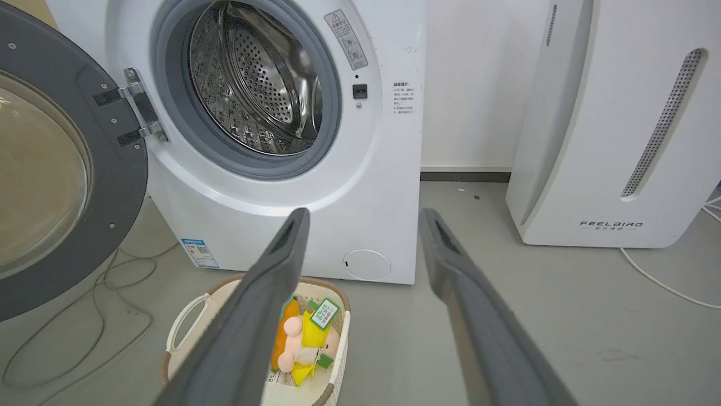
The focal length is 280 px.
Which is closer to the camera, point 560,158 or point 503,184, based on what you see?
point 560,158

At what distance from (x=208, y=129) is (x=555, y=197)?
799 mm

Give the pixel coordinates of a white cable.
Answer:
[664, 286]

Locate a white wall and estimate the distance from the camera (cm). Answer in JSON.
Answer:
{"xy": [467, 84], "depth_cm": 84.2}

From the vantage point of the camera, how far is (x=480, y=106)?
2.864 ft

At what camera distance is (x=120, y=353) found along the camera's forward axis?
24.76 inches

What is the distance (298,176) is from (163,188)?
12.76 inches

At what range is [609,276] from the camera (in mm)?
664

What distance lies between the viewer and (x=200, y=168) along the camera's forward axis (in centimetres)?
58.9

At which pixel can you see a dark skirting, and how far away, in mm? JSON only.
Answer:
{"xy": [464, 176], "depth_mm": 1031}

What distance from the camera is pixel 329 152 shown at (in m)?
0.514

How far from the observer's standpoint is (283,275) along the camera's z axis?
84mm

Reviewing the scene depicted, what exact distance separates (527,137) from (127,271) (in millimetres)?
1240

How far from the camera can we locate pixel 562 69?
54.0cm

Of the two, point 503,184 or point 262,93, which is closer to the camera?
point 262,93

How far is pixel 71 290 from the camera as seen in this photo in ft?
2.636

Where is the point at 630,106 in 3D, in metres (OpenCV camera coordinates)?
(0.511, -0.175, 0.498)

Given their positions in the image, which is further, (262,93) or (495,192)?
(495,192)

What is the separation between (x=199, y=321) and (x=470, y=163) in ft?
3.035

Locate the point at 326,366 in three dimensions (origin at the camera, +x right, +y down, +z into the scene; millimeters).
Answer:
(-61, 318, 523)
